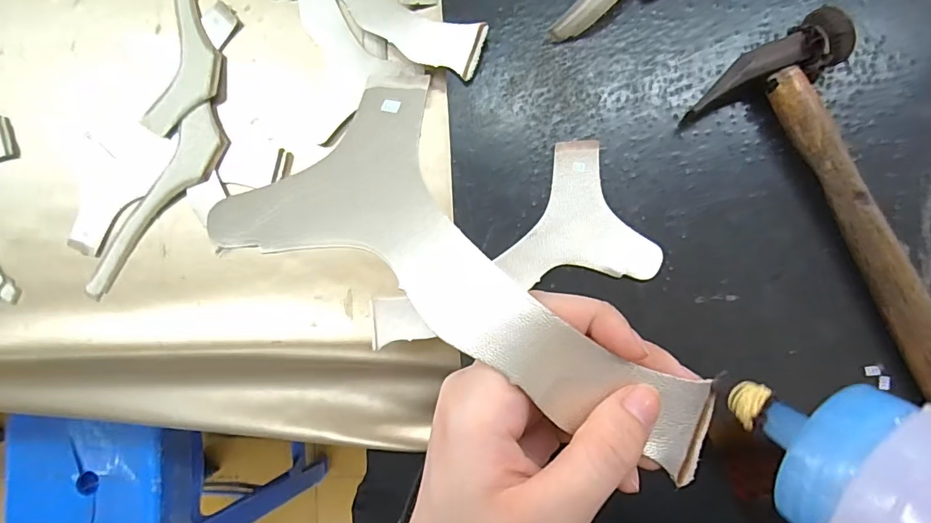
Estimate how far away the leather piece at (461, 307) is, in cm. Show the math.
Edge pixels: (217, 202), (699, 459)
Physical span ≈ 18.9 cm
Span in pixels = √((699 − 217)² + (459 − 202)²) = 546 px
Focal length ≈ 480 px
Distance from the camera = focal length × physical span ÷ span in pixels = 480 × 18.9 ÷ 546 = 16.6 cm
